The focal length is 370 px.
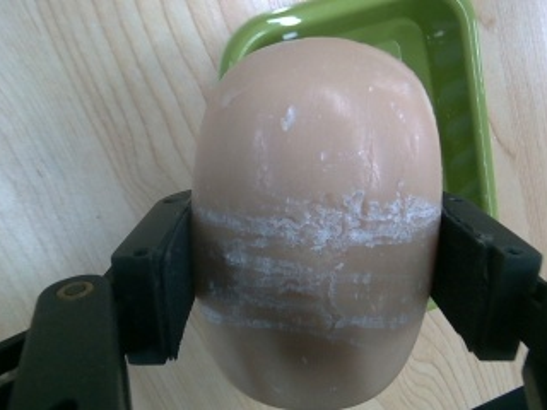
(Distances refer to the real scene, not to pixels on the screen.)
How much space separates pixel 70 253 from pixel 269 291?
12.5 cm

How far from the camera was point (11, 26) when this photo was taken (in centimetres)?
14.1

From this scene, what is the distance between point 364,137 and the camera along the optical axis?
0.229 feet

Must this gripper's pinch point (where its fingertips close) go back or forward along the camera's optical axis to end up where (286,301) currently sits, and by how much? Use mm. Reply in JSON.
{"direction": "back", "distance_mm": 34}

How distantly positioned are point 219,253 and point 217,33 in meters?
0.107

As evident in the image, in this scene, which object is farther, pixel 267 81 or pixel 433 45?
pixel 433 45

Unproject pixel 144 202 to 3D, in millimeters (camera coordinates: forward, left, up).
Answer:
(165, 56, 1)

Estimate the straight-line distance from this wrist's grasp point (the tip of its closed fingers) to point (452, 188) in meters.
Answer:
0.081

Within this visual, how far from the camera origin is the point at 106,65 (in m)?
0.149

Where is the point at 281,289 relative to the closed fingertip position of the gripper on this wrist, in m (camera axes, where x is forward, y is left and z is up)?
(-0.035, 0.012, -0.011)

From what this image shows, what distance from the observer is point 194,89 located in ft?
0.510

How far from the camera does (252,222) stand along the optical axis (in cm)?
7.4

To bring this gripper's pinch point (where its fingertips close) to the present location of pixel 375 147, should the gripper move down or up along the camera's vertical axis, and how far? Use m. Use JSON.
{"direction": "up", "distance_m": 0.017}

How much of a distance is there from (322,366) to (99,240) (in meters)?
0.123

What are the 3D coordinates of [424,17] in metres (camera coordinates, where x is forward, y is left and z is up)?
(0.137, -0.057, 0.071)

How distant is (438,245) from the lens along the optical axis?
0.086 m

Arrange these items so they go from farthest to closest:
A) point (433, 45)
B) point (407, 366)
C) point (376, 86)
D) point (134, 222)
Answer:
point (407, 366)
point (134, 222)
point (433, 45)
point (376, 86)

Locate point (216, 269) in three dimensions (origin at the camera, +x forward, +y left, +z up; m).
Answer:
(0.082, 0.012, -0.014)

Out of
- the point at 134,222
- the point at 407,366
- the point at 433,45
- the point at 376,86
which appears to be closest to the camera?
the point at 376,86

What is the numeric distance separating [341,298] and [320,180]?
2.5cm

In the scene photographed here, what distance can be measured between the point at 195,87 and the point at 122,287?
108mm

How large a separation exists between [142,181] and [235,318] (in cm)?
9.9

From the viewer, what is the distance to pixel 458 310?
3.12 inches

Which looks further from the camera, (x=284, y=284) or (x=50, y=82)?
(x=50, y=82)

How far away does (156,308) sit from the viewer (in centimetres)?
7.0

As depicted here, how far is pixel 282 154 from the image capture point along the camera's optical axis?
0.231 ft
